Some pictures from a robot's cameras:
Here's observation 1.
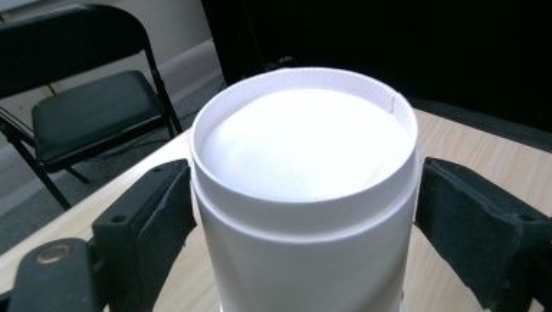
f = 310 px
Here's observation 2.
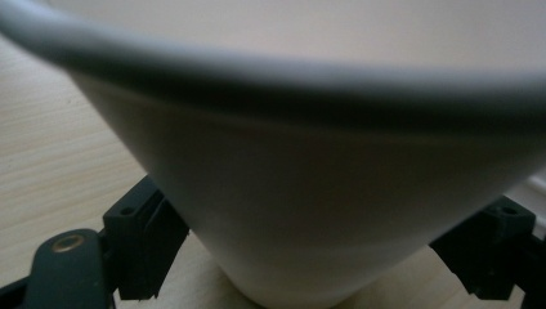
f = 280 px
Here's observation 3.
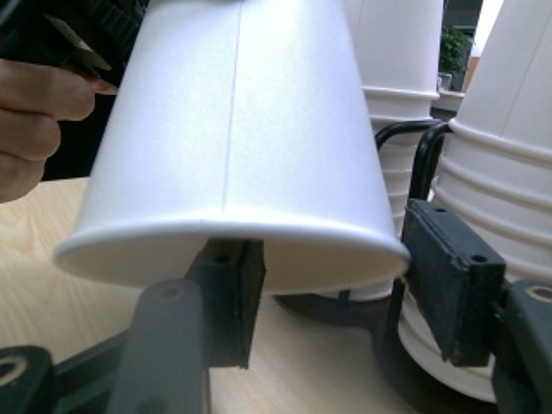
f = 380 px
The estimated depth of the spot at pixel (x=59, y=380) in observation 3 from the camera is 6.3 cm.
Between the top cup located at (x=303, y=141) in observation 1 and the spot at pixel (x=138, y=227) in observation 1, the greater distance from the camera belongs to the top cup located at (x=303, y=141) in observation 1.
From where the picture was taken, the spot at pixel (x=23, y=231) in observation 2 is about 12.6 cm away.
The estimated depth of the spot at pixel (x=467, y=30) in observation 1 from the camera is 92.8 cm.
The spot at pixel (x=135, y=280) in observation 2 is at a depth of 6.7 cm.
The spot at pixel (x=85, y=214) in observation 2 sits 13.1 cm from the camera.
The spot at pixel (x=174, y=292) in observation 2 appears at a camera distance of 10.9 cm.
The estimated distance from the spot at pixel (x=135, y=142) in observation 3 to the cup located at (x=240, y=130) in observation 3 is 2.0 cm.
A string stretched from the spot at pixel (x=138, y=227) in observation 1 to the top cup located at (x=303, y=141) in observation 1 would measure 5.7 cm.
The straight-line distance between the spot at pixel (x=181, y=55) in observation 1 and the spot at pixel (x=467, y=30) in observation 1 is 128.3 cm.
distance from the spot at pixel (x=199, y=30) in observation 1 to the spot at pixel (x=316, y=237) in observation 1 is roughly 175.6 cm
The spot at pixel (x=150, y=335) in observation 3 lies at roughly 6.0 cm from the camera.
